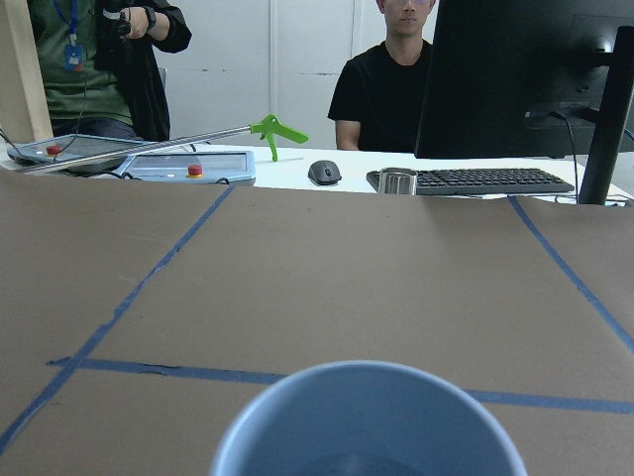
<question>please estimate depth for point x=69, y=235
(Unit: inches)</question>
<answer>approx. 19.8 inches</answer>
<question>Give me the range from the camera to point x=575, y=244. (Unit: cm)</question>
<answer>approx. 51.8 centimeters</answer>
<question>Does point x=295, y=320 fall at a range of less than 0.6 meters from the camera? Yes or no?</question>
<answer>yes</answer>
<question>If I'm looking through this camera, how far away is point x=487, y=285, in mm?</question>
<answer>approx. 427 millimeters</answer>
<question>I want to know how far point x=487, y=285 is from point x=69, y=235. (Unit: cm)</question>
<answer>approx. 44.0 centimeters</answer>
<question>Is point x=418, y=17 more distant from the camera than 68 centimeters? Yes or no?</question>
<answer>yes</answer>
